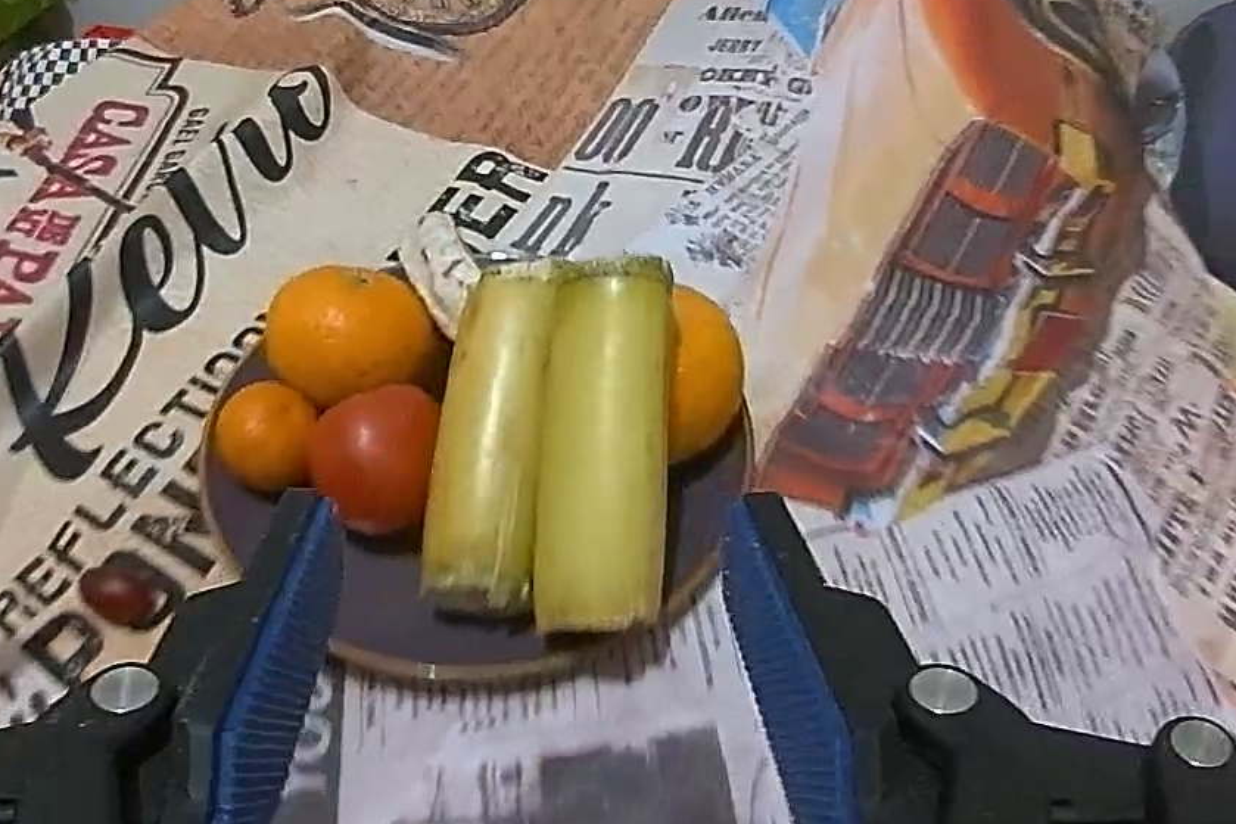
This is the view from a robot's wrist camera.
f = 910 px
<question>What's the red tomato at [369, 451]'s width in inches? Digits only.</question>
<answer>1.6</answer>
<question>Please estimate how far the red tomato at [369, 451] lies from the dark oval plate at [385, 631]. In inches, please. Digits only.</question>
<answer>2.2</answer>
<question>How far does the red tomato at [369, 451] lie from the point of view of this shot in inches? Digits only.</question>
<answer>11.0</answer>
